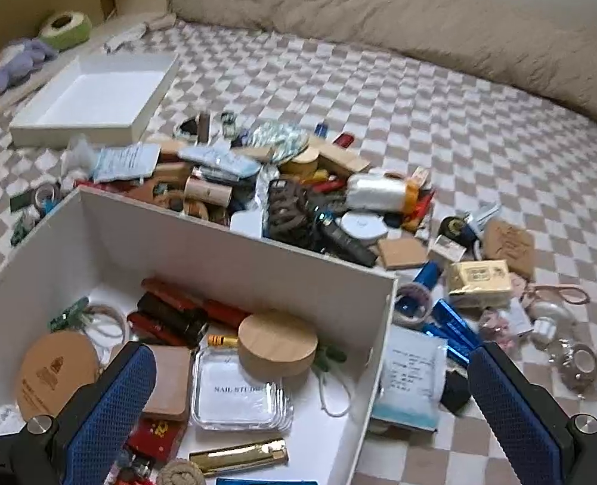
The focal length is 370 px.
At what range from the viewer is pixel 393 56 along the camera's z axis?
2.946 ft

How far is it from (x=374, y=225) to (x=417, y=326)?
0.14 m

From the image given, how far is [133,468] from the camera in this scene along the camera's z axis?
22.4 cm

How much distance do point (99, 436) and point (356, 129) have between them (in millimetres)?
608

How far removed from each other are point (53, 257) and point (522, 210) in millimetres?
622

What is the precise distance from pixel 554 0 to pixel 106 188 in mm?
1323

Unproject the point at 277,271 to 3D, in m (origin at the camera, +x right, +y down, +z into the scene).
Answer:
(-0.016, 0.022, 0.278)

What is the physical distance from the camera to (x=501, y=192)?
52.5cm

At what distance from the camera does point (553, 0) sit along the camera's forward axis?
77.2cm

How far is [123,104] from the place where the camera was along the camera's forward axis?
0.63 meters

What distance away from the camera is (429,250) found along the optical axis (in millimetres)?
398

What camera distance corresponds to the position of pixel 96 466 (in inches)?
2.80

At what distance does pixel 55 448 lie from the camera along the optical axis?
0.06m

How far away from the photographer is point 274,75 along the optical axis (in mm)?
752

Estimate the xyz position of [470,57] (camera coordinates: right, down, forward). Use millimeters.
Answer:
(468, -508, 838)

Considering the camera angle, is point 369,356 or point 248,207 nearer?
point 369,356

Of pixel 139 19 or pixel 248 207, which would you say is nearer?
pixel 248 207

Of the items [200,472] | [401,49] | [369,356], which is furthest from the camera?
[401,49]

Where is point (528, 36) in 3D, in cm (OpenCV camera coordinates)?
(64.1, -58.2, 76.8)

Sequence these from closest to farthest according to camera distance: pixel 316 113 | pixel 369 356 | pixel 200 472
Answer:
pixel 200 472 < pixel 369 356 < pixel 316 113

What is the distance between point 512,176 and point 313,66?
51.6 centimetres

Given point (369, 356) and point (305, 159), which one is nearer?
point (369, 356)

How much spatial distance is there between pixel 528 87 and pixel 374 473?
1.00 m
